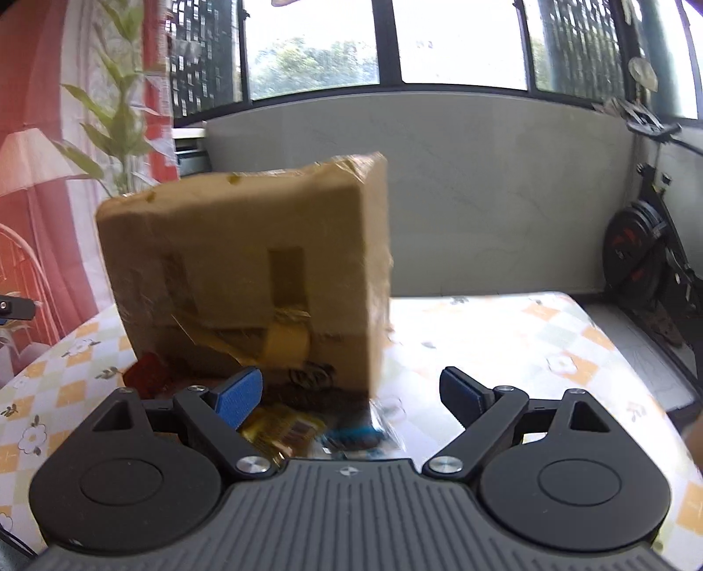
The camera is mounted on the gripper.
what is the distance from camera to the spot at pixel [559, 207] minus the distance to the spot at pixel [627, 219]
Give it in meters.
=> 0.30 metres.
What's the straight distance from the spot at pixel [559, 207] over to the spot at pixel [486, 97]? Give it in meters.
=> 0.65 metres.
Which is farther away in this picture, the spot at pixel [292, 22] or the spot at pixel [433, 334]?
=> The spot at pixel [292, 22].
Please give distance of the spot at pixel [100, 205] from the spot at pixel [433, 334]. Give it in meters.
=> 0.44 metres.
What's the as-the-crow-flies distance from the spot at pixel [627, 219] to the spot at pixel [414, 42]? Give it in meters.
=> 1.32 metres.
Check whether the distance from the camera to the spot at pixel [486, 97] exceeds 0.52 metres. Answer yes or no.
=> Yes.
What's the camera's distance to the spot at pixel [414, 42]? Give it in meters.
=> 1.26 metres.
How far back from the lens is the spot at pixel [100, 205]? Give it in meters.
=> 0.27 metres.
